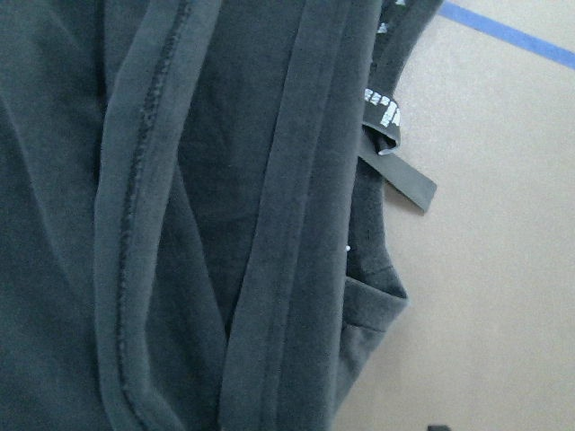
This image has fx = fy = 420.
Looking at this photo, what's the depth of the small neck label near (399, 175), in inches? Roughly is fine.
8 in
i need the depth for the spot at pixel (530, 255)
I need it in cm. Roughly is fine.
19 cm
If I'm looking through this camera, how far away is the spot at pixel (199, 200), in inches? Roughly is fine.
7 in
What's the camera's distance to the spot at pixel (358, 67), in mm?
191 mm
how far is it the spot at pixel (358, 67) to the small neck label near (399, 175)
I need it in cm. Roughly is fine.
5 cm
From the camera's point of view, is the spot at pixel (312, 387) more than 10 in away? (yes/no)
no
